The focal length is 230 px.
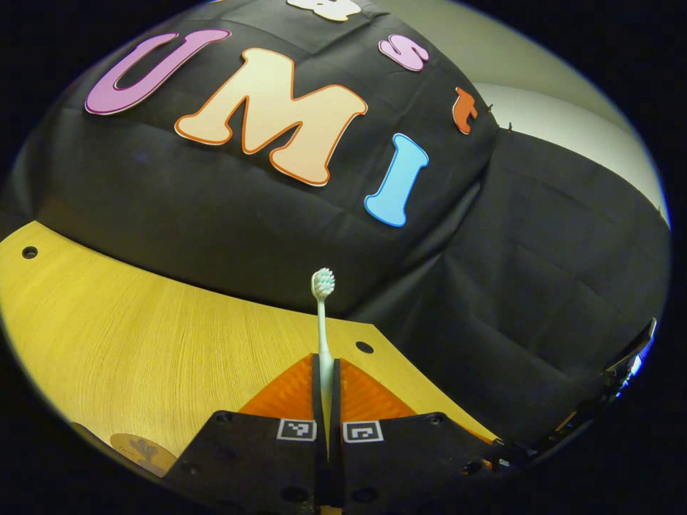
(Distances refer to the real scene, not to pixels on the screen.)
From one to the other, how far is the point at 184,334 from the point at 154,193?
0.310m

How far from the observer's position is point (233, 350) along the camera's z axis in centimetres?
32.7

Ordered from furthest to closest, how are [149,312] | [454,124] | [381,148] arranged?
[454,124] → [381,148] → [149,312]

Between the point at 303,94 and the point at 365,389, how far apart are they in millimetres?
556

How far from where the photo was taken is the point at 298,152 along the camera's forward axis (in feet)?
1.418

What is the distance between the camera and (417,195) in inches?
24.50

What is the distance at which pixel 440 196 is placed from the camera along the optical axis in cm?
66.5

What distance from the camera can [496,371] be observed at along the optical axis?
52.5 cm

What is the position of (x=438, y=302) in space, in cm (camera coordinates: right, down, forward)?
(34.0, 17.8, 75.5)

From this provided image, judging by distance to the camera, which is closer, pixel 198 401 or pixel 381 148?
pixel 198 401

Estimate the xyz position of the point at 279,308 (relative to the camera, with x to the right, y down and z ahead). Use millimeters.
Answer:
(-165, 150, 563)

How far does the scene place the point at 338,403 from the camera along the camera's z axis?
3.32 inches

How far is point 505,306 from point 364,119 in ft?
2.390

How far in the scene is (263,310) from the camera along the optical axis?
0.513m

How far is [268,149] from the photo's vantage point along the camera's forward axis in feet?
1.312

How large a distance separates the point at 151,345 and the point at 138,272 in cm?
22.6

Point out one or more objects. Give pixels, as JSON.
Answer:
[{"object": "toothbrush", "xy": [323, 315]}, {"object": "coaster", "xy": [143, 452]}]

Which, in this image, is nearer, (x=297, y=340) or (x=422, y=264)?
(x=297, y=340)
